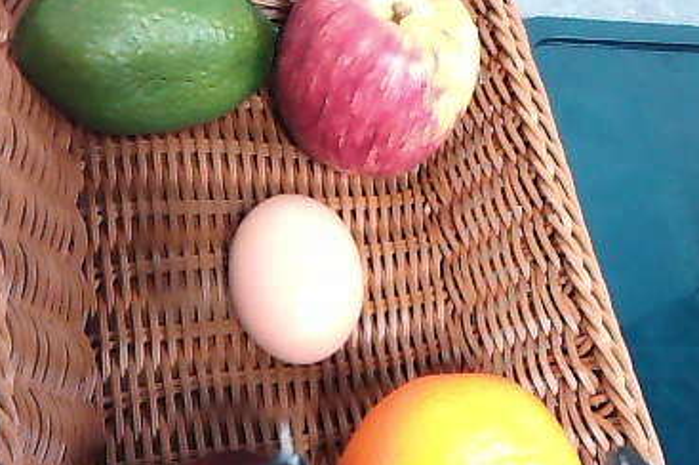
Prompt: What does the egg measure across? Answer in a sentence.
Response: For the egg, the width is 4.3 centimeters.

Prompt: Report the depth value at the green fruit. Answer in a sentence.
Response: The green fruit has a depth from the camera of 27.1 centimeters.

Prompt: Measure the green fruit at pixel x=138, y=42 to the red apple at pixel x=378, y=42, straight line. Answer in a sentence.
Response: A string stretched from the green fruit at pixel x=138, y=42 to the red apple at pixel x=378, y=42 would measure 7.5 centimeters.

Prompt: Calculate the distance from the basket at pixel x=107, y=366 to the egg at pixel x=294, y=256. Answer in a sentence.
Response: The egg at pixel x=294, y=256 lies at a distance from the basket at pixel x=107, y=366 of about 6.9 centimeters.

